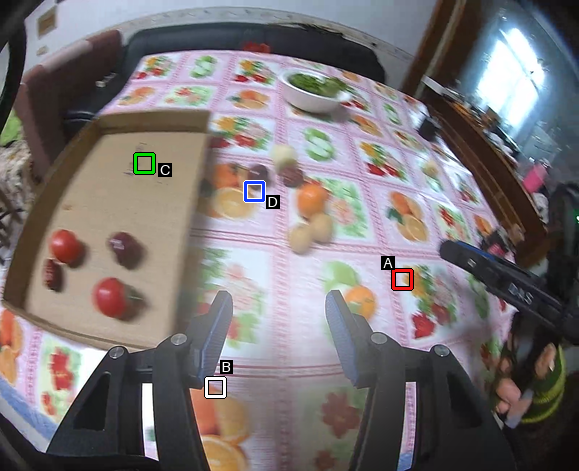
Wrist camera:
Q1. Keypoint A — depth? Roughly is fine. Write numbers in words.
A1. nine inches

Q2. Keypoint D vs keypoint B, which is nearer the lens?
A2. keypoint B

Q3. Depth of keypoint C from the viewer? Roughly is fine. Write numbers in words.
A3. nine inches

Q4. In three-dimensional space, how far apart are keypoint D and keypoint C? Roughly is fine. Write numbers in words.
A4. six inches

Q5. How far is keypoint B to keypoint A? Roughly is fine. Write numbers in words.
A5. nine inches

